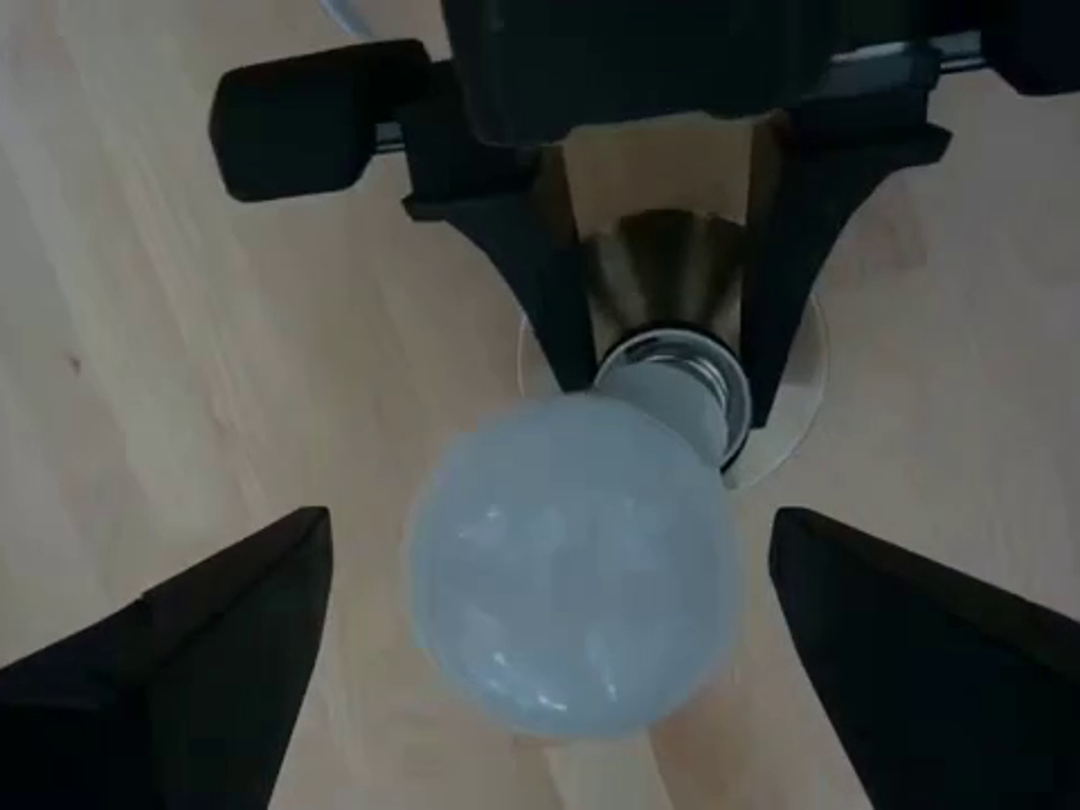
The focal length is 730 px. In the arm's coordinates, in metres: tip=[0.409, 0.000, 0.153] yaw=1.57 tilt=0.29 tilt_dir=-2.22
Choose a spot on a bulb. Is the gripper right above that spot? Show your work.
Bulb: pixel (572, 561)
Going straight down, the gripper lands at: (552, 533)
Error right in the image ≈ 0.003 m
Error up in the image ≈ -0.004 m
Image right, in the arm's axes = (cos(yaw), sin(yaw)) = (cos(1.57), sin(1.57)) = (0.001, 1.000)
Image up, in the arm's axes = (-sin(yaw), cos(yaw)) = (-1.000, 0.001)
Move = error right × image right + error up × image up = 0.003 × (0.001, 1.000) + (-0.004) × (-1.000, 0.001) = (0.004, 0.003) m
Target = tip + move = (0.409, 0.000) + (0.004, 0.003) = (0.413, 0.003) m
Distance to move = √(0.004² + 0.003²) = 0.005 m
Lined up (within 0.02 m)? 0.005 < 0.02, so yes
